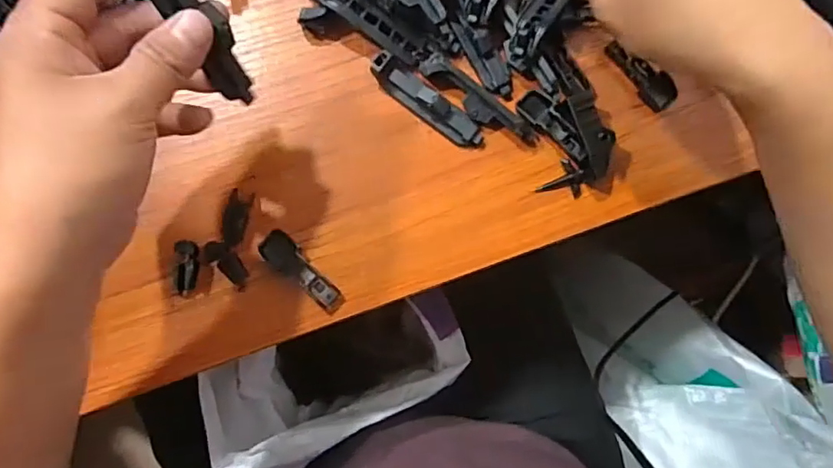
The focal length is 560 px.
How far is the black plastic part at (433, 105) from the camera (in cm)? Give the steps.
Endpoints: (372, 59), (480, 145)
Real size ≈ 7.9 cm
Size in pixels = √((480 − 372)² + (145 − 59)²) = 138 px
Depth = focal length × real size / size in pixels = 560 × 7.9 / 138 = 32.1 cm
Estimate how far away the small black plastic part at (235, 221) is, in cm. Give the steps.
Endpoints: (241, 192), (227, 245)
Real size ≈ 3.1 cm
Size in pixels = √((241 − 227)² + (245 − 192)²) = 55 px
Depth = focal length × real size / size in pixels = 560 × 3.1 / 55 = 31.6 cm
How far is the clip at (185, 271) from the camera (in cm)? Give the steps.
Endpoints: (187, 239), (186, 295)
Real size ≈ 3.0 cm
Size in pixels = √((187 − 186)² + (295 − 239)²) = 56 px
Depth = focal length × real size / size in pixels = 560 × 3.0 / 56 = 30.0 cm
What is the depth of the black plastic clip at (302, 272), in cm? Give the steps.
Endpoints: (266, 235), (335, 311)
Real size ≈ 5.7 cm
Size in pixels = √((335 − 266)² + (311 − 235)²) = 103 px
Depth = focal length × real size / size in pixels = 560 × 5.7 / 103 = 31.0 cm
